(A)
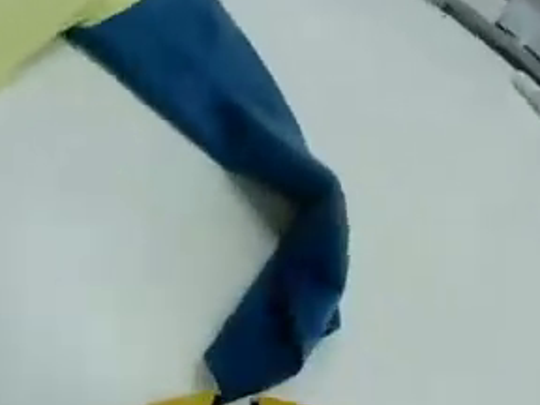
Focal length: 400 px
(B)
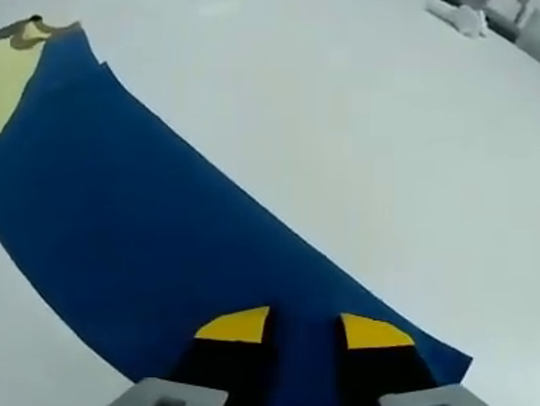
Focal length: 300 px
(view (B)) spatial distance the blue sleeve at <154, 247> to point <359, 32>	34.1 cm.
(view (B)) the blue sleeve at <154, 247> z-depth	13.2 cm.
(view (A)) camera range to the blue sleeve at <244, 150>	20.3 cm.
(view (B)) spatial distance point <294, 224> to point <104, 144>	12.5 cm.
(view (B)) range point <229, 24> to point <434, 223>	27.7 cm.
